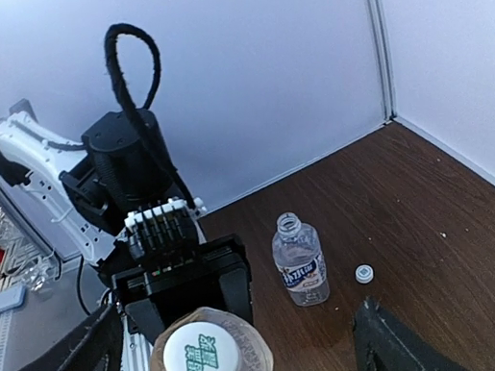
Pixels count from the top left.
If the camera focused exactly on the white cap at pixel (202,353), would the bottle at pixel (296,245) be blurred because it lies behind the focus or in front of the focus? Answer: behind the focus
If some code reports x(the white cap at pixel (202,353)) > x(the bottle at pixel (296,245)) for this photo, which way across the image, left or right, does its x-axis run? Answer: left
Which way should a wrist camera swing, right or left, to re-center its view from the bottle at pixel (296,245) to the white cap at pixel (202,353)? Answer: left
